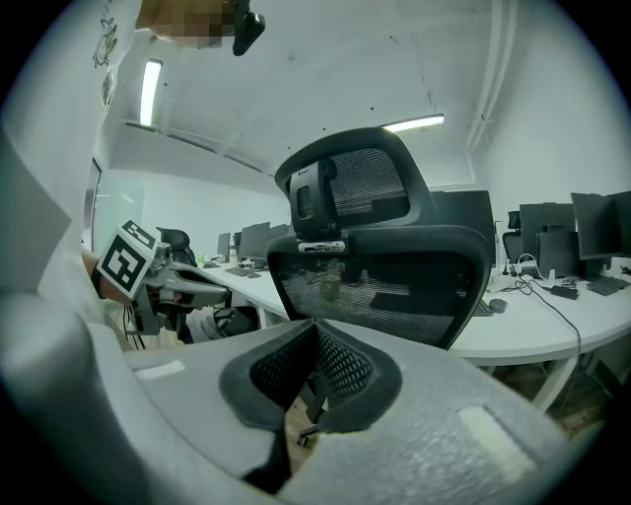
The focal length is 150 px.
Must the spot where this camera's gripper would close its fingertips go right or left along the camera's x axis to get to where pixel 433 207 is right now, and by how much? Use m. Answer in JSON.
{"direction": "right", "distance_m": 0.196}

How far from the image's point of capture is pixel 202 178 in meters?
2.456

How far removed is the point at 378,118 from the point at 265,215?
3307 millimetres

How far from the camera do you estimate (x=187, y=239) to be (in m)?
0.941

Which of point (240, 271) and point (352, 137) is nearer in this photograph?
point (352, 137)

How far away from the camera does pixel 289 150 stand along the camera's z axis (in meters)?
3.078

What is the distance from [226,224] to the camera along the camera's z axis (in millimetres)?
2901

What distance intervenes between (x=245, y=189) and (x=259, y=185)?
463mm

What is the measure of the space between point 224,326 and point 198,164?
330.8cm

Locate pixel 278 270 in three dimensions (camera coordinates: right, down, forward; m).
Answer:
(-0.102, 0.060, 0.404)

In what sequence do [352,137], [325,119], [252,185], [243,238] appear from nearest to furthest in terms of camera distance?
[352,137] → [243,238] → [325,119] → [252,185]

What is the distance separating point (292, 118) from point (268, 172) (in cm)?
183.9

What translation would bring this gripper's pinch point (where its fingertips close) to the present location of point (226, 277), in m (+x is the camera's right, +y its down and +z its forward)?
(-0.670, 0.165, 0.923)

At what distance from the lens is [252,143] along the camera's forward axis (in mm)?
2711

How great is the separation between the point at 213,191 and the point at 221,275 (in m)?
2.520

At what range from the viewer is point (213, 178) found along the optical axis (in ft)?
8.671

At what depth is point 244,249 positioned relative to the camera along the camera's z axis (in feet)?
4.778

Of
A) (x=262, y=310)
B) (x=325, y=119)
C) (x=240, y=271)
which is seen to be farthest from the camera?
(x=325, y=119)

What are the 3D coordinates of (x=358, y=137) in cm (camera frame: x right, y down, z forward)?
(6.4, -16.6, 18.8)

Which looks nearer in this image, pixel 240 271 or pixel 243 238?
pixel 240 271

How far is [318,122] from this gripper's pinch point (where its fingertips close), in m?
3.231

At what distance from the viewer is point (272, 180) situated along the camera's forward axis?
4.029 m

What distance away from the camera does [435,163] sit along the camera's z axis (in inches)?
87.34

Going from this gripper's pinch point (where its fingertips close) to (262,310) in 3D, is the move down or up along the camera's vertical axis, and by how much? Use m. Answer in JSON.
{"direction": "down", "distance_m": 0.249}

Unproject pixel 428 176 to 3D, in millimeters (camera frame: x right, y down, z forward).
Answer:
(2236, -1444, 2366)

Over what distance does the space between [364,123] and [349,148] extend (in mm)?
3089
